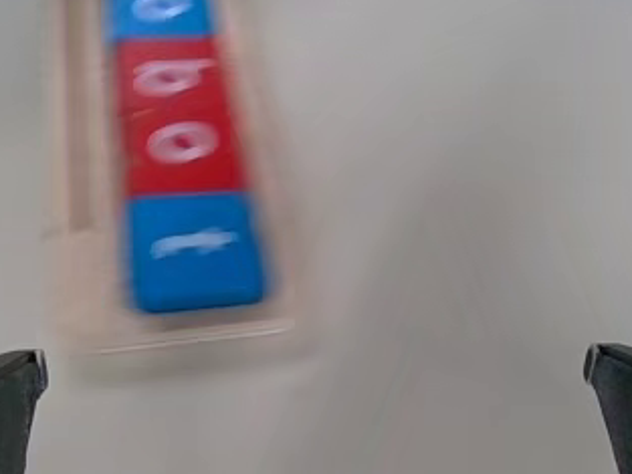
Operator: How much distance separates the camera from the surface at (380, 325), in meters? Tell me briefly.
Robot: Measured from the camera, the surface at (380, 325) is 0.192 m away.
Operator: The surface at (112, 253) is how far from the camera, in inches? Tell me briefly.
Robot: The z-distance from the camera to the surface at (112, 253) is 7.8 in.
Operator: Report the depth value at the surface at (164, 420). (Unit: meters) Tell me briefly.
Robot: Seen from the camera, the surface at (164, 420) lies at a depth of 0.172 m.
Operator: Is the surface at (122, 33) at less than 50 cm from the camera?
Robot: yes
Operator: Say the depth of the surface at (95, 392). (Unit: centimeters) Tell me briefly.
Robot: The range from the camera to the surface at (95, 392) is 17.4 cm.
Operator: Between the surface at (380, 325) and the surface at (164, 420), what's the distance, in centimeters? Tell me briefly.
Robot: Going straight from the surface at (380, 325) to the surface at (164, 420) covers 5.6 cm.
